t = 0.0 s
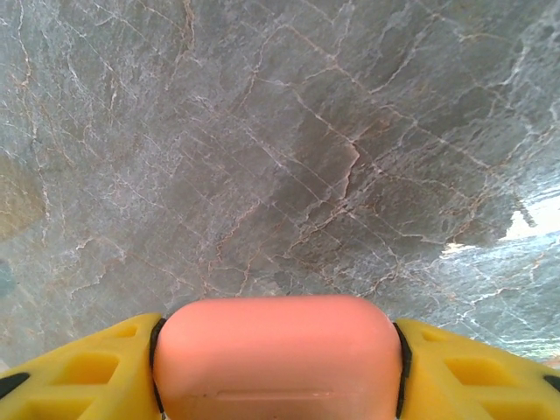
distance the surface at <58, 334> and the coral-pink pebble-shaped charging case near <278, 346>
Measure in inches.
12.0 in.
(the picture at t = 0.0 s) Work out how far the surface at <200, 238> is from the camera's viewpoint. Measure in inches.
5.9 in.
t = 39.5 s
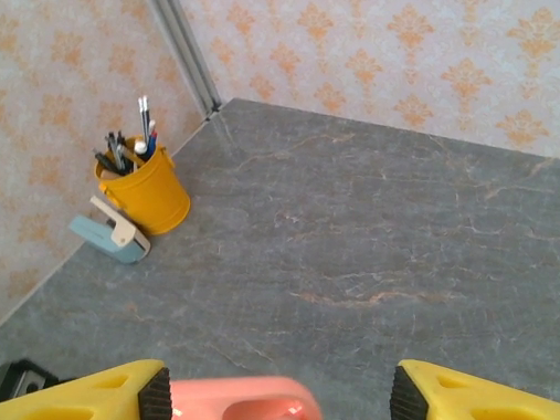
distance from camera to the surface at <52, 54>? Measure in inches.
25.1 in.
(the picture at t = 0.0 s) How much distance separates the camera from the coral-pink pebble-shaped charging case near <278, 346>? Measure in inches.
2.9 in.
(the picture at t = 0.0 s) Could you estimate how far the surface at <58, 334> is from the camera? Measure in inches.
11.5 in.
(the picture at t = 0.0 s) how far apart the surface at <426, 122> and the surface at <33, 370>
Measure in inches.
4.1 in.
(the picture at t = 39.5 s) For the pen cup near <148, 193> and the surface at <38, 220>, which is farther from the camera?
The surface at <38, 220>.
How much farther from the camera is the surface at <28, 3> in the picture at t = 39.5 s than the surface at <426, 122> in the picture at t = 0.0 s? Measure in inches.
19.9 in.
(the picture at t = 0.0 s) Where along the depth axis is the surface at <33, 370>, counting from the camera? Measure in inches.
2.5 in.
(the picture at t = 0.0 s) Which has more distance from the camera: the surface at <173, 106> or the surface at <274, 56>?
The surface at <173, 106>.
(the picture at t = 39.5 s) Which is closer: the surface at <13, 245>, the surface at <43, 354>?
The surface at <43, 354>.
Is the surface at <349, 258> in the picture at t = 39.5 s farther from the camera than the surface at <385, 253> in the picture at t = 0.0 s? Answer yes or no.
Yes.
